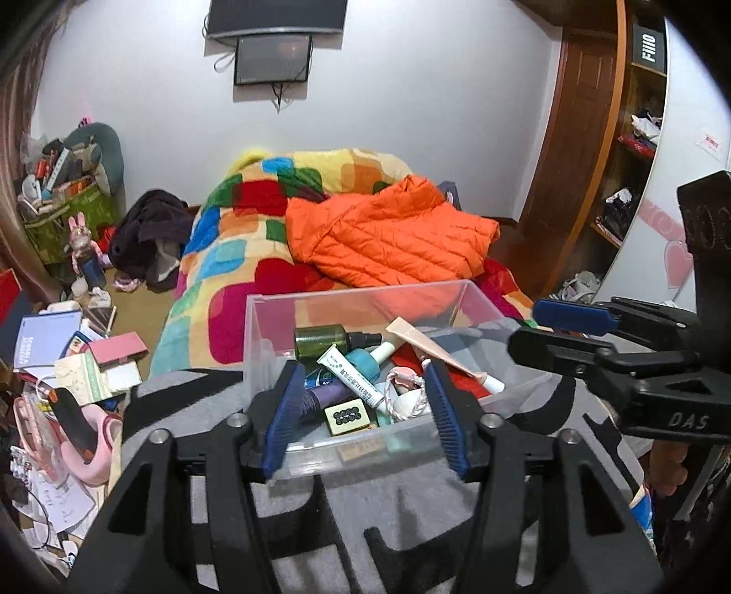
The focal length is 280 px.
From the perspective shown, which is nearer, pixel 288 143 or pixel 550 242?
pixel 288 143

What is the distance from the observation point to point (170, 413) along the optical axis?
20.5cm

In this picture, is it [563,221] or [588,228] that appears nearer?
[588,228]

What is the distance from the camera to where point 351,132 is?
1474 mm

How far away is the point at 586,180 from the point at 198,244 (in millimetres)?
2239

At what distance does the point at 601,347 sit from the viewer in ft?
0.290

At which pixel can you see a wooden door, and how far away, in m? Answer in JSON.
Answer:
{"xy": [571, 137], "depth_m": 1.414}

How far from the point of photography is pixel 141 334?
0.562 m

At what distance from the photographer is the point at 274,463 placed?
0.221 ft

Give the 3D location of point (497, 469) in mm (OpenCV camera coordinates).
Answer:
(33, 43, 54)

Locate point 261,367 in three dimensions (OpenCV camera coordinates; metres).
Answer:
(-0.097, 0.067, 0.241)

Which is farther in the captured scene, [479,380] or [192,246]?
[192,246]

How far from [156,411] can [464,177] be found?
2184 millimetres

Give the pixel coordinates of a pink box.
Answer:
[121, 350]

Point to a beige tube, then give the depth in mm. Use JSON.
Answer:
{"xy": [430, 343], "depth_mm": 279}

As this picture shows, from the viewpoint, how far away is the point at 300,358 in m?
0.263

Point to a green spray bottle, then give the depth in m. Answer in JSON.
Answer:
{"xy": [325, 341], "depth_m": 0.273}

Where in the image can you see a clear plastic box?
(270, 329)

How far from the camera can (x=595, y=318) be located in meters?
0.127

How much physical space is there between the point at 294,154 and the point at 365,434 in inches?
34.50

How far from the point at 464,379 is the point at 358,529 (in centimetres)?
17.4

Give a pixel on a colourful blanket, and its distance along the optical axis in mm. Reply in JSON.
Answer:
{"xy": [229, 256], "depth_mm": 570}

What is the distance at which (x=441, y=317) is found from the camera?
1.125 feet
